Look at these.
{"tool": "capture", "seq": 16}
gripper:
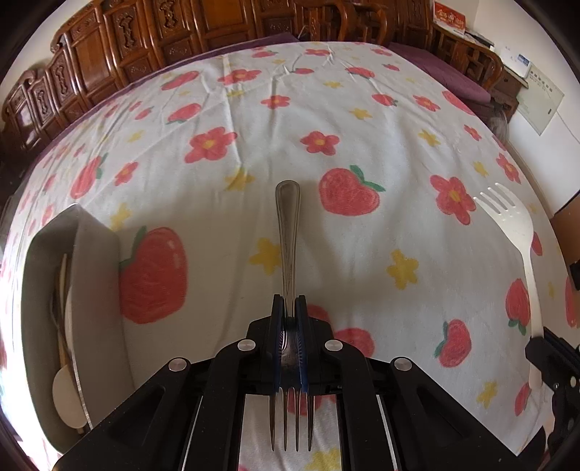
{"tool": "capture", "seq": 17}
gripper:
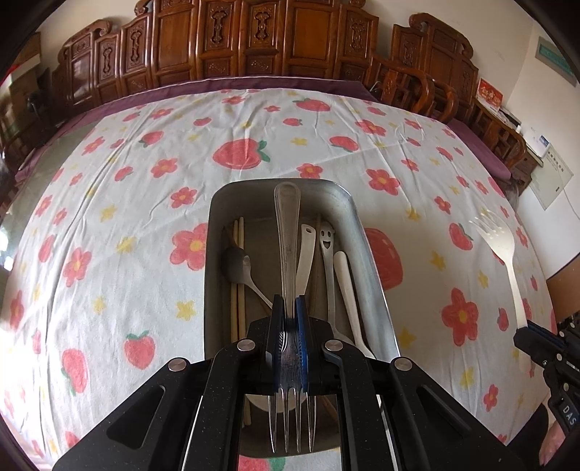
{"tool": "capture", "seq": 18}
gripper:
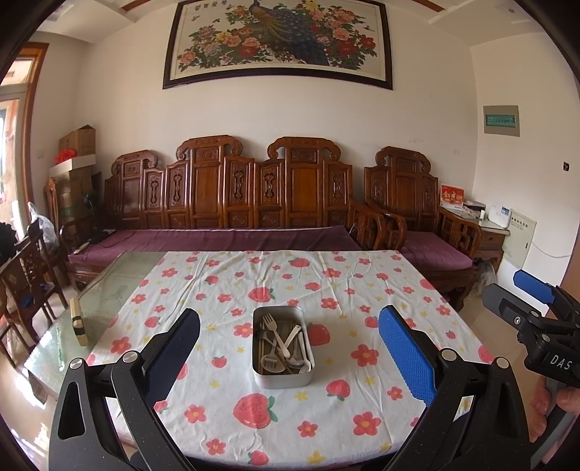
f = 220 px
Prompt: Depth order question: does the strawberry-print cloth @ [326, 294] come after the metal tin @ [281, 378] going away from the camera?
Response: yep

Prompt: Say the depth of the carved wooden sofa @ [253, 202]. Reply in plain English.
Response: I'd estimate 152.5 cm.

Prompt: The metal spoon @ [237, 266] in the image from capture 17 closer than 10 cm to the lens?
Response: nope

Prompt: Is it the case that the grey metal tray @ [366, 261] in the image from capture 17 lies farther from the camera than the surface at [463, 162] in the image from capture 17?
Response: nope

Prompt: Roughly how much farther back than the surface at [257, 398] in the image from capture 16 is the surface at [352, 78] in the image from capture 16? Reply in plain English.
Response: The surface at [352, 78] in the image from capture 16 is farther by 14.2 cm.

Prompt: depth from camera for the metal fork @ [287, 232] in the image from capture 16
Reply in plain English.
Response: Looks like 15.1 cm.

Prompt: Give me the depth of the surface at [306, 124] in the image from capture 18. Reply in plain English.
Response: It's 143.3 cm away.

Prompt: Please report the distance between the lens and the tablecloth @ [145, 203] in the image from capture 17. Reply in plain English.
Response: Roughly 23.5 cm.

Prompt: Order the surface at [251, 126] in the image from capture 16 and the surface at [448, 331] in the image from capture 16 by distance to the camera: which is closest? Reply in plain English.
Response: The surface at [448, 331] in the image from capture 16 is the nearer one.

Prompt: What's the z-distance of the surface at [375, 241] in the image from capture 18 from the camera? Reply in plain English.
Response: I'd estimate 108.5 cm.

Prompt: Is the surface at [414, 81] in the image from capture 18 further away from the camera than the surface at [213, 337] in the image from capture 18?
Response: yep

